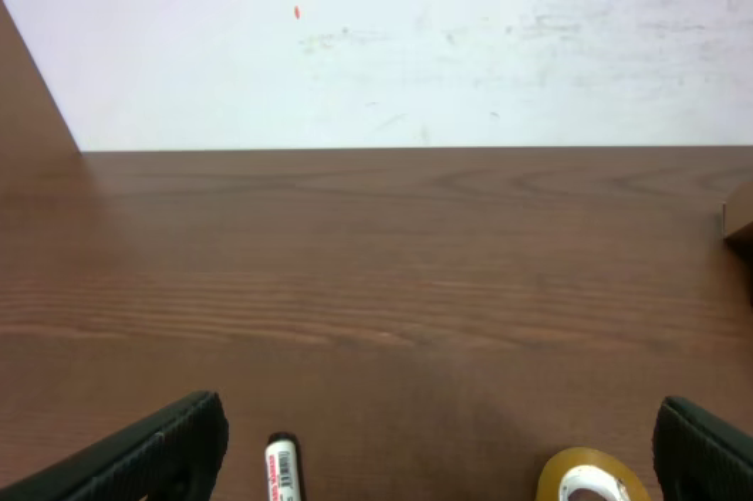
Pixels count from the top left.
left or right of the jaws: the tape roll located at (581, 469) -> right
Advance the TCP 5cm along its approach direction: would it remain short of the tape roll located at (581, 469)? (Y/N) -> Y
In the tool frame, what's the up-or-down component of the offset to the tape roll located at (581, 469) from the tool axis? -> down: 12.6cm
